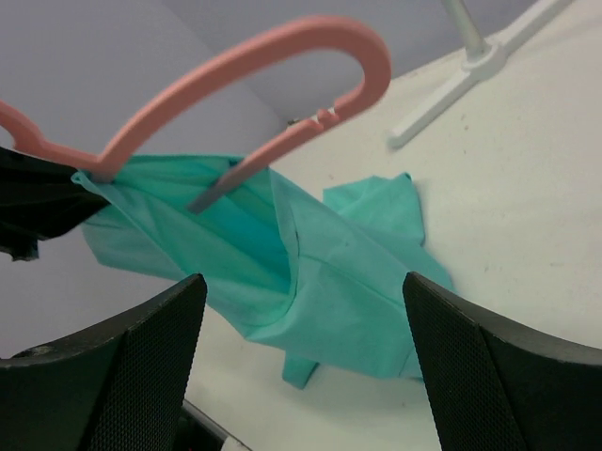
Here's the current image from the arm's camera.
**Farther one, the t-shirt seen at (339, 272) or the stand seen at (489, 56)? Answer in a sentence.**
That's the stand.

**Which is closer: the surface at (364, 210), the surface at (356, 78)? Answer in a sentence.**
The surface at (364, 210) is in front.

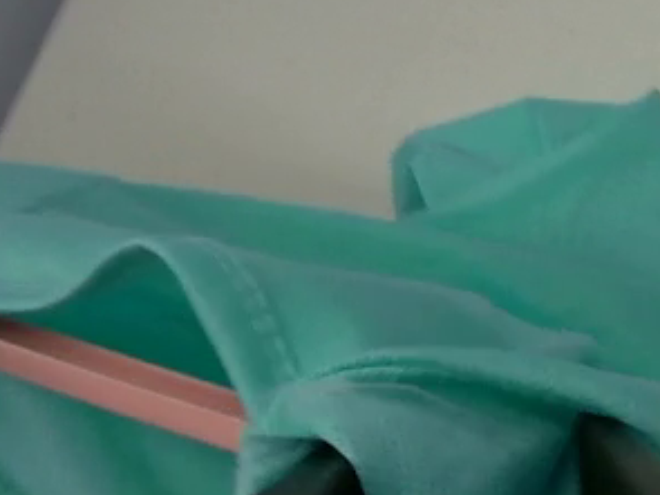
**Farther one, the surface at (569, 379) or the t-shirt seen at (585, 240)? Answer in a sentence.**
That's the t-shirt seen at (585, 240).

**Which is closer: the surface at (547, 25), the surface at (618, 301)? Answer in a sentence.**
The surface at (618, 301) is in front.

